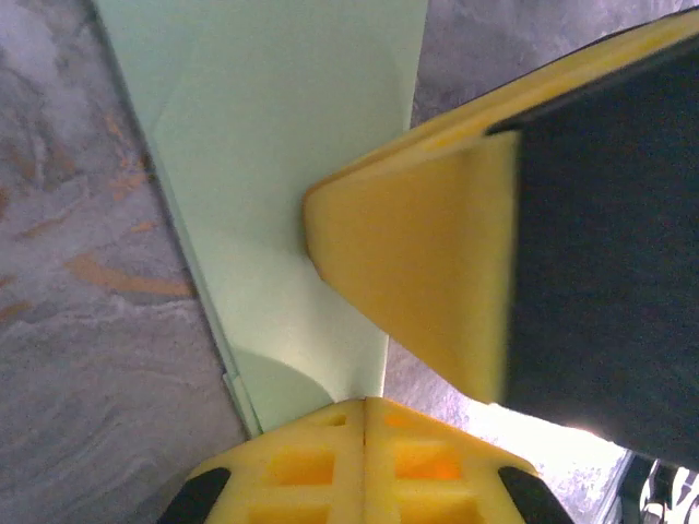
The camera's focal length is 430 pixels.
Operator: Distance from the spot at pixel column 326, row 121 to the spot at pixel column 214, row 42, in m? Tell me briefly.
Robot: Close to 0.023 m.
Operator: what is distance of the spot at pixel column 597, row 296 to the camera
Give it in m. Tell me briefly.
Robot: Approximately 0.048 m.
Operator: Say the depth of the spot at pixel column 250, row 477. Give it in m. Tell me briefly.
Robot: Looks like 0.061 m.
